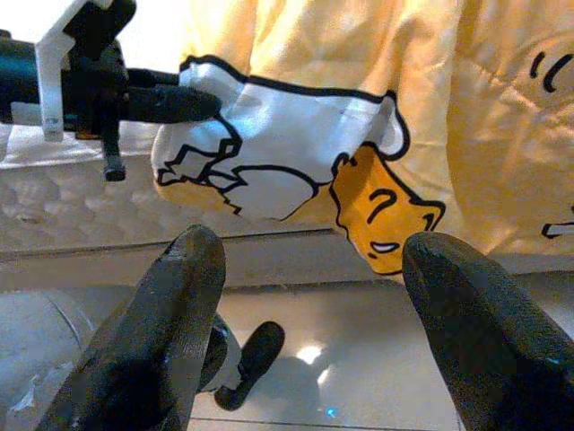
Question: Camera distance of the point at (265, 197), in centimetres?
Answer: 36.8 cm or so.

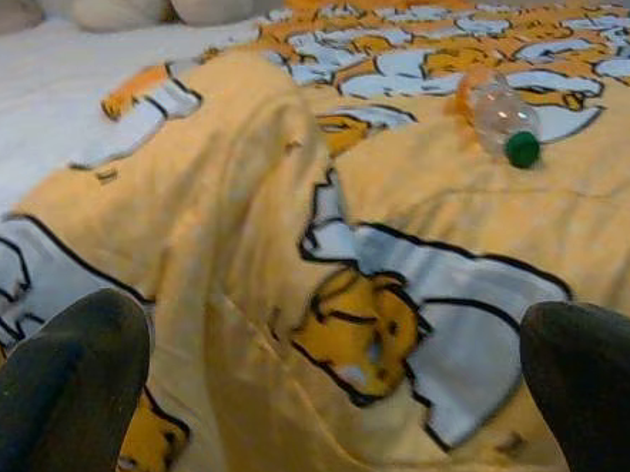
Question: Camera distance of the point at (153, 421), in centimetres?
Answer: 47.4 cm or so.

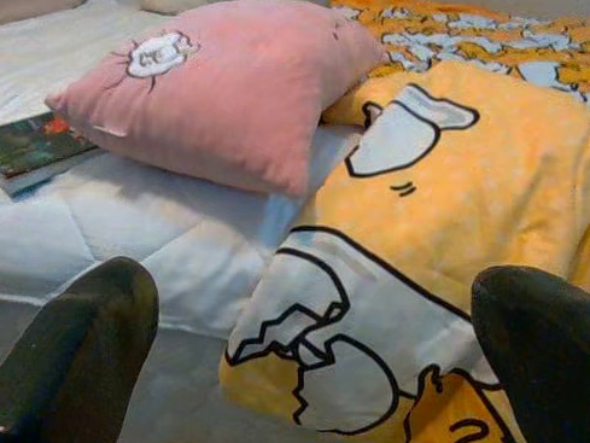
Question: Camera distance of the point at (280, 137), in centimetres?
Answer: 43.7 cm or so.

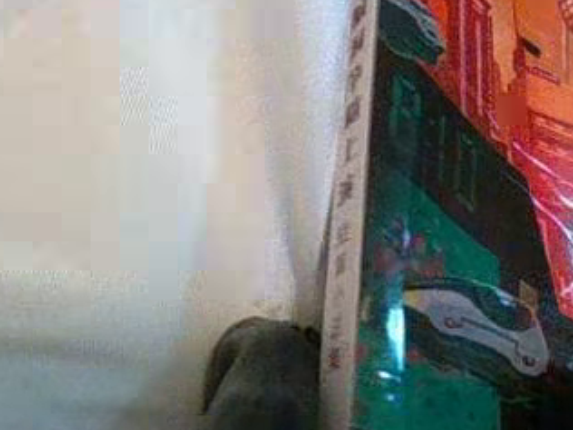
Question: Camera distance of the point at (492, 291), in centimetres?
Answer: 9.1 cm or so.

